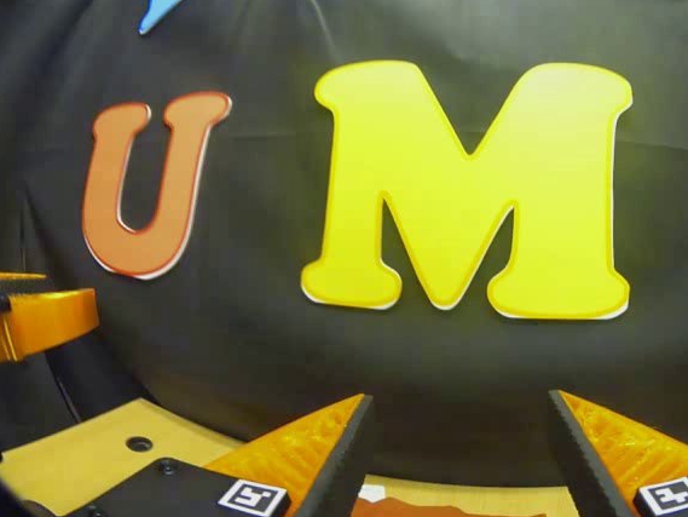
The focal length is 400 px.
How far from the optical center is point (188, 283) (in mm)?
509

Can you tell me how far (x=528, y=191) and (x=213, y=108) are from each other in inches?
16.78

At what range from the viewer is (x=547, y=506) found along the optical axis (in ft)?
1.306

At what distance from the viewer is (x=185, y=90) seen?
0.498 metres

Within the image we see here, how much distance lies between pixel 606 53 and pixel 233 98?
18.67 inches

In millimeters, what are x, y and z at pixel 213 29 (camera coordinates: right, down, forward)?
(-237, -379, 482)

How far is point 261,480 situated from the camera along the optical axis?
86 millimetres

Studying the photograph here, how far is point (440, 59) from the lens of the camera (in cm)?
37.2

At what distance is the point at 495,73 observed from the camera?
34.9cm

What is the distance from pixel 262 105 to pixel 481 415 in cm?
50.1

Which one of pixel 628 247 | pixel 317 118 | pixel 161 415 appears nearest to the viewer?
pixel 628 247

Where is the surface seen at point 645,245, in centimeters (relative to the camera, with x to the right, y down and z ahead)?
(29.5, -1.0, 30.1)

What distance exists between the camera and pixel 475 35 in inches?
14.10

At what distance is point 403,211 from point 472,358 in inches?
7.52

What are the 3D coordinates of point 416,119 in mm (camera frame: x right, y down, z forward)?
(71, -167, 381)

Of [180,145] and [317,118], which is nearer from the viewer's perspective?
[317,118]

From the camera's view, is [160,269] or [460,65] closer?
[460,65]

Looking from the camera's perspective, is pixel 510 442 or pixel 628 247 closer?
pixel 628 247

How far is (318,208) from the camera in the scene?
433 millimetres

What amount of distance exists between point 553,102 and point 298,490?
413mm

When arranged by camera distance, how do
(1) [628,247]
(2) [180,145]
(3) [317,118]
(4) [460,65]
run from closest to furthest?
(1) [628,247] < (4) [460,65] < (3) [317,118] < (2) [180,145]

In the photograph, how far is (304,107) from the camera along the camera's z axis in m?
0.436

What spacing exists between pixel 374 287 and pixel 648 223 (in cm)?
29.9
